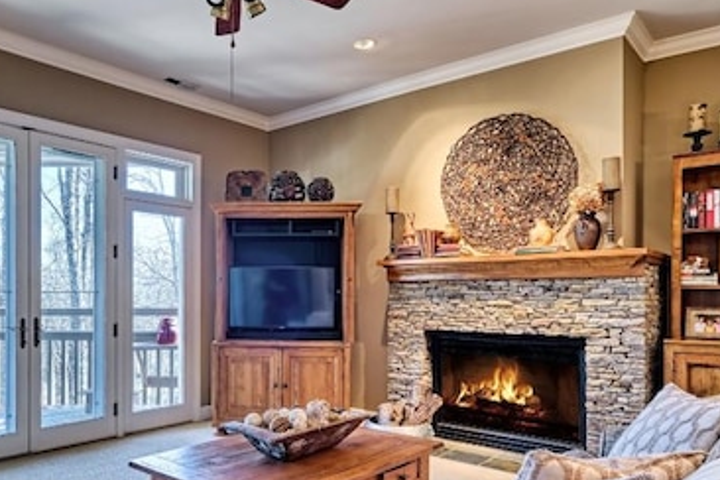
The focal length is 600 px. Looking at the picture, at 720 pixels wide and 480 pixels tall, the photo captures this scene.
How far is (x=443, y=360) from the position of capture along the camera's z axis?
4930mm

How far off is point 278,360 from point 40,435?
1.93m

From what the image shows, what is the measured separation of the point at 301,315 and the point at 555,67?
2607mm

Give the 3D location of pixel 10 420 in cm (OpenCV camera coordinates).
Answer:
(-245, 126, 376)

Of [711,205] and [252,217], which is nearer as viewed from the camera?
[711,205]

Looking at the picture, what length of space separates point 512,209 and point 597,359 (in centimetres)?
119

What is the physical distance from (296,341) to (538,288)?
1899 millimetres

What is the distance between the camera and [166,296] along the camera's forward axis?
500cm

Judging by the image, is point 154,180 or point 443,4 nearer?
point 443,4

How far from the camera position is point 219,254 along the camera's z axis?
5.02m

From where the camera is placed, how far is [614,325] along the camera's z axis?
13.6 ft

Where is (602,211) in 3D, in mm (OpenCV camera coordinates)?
(1554, -161, 4309)

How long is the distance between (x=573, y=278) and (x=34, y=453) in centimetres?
397

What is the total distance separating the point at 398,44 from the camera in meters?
4.52

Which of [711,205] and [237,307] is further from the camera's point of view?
[237,307]

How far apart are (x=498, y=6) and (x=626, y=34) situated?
0.88m

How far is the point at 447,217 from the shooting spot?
4933mm

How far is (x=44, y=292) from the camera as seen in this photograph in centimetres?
404

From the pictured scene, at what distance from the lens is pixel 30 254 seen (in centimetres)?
395

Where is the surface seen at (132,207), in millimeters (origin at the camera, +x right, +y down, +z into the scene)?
(-1879, -271, 4737)

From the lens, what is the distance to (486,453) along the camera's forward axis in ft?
14.7
